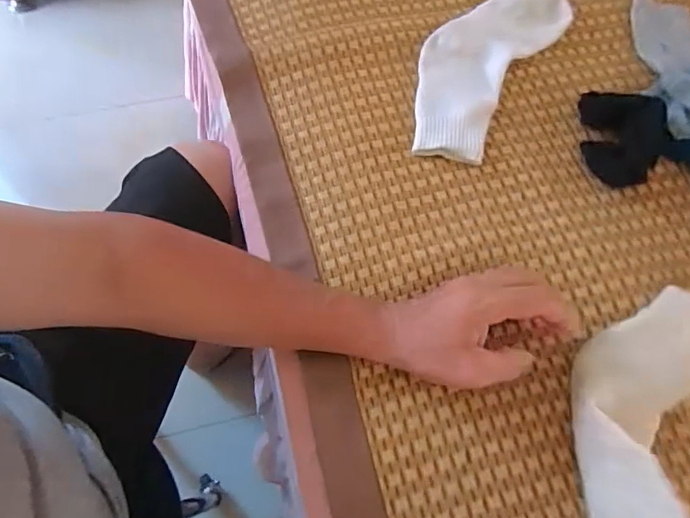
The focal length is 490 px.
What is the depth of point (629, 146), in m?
0.492
